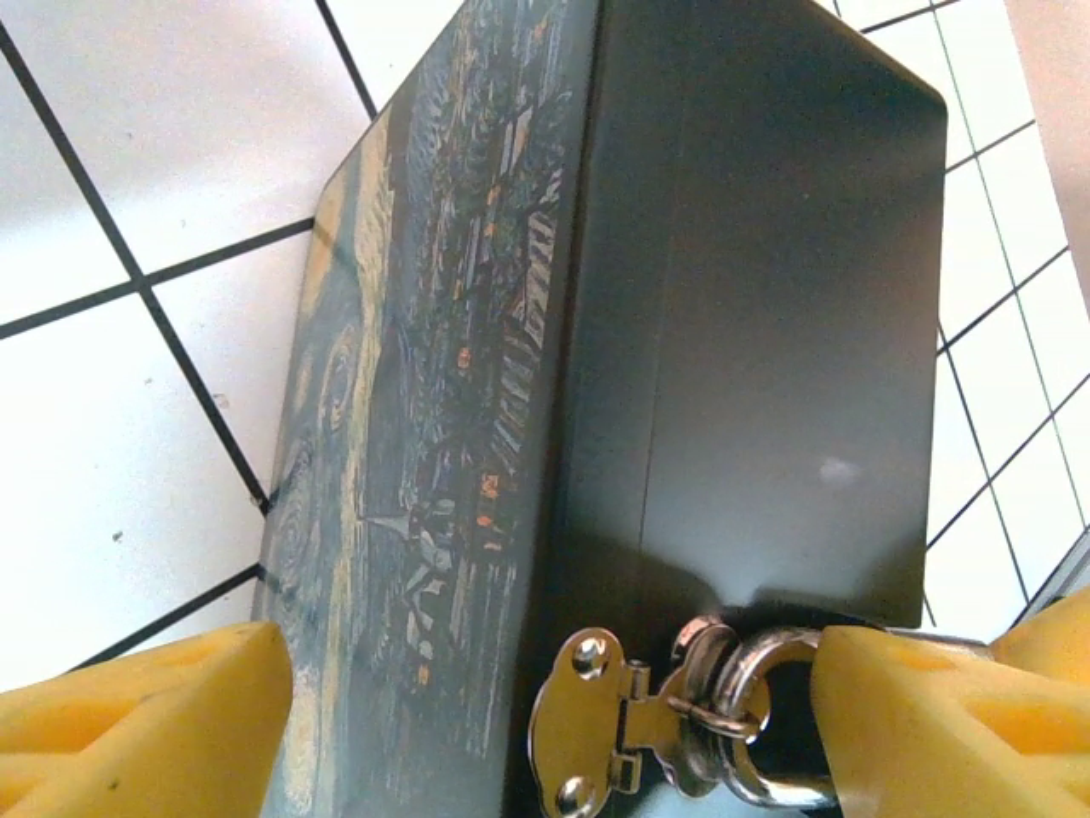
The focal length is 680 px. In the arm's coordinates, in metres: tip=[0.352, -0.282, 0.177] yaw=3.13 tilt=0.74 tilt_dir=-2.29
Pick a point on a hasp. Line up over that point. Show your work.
Hasp: pixel (588, 742)
Spot straight below the gripper: (551, 658)
Error right in the picture ≈ -0.002 m
Error up in the picture ≈ -0.007 m
Picture right, in the arm's axes = (cos(yaw), sin(yaw)) = (cos(3.13), sin(3.13)) = (-1.000, 0.012)
Picture up, in the arm's axes = (-sin(yaw), cos(yaw)) = (-0.012, -1.000)
Move = error right × picture right + error up × picture up = -0.002 × (-1.000, 0.012) + (-0.007) × (-0.012, -1.000) = (0.002, 0.007) m
New position = tip + move = (0.352, -0.282) + (0.002, 0.007) = (0.354, -0.275) m
Length of the move = √(0.002² + 0.007²) = 0.007 m
Already lined up (within 0.02 m)? 0.007 < 0.02, so yes
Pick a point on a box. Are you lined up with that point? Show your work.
Box: pixel (750, 307)
Spot straight below the gripper: (551, 658)
Error right in the picture ≈ 0.028 m
Error up in the picture ≈ 0.050 m
Picture right, in the arm's axes = (cos(yaw), sin(yaw)) = (cos(3.13), sin(3.13)) = (-1.000, 0.012)
Picture up, in the arm's axes = (-sin(yaw), cos(yaw)) = (-0.012, -1.000)
Move = error right × picture right + error up × picture up = 0.028 × (-1.000, 0.012) + 0.050 × (-0.012, -1.000) = (-0.029, -0.050) m
New position = tip + move = (0.352, -0.282) + (-0.029, -0.050) = (0.323, -0.332) m
Length of the move = √((-0.029)² + (-0.050)²) = 0.058 m
Lined up (within 0.02 m)? 0.058 ≥ 0.02, so no
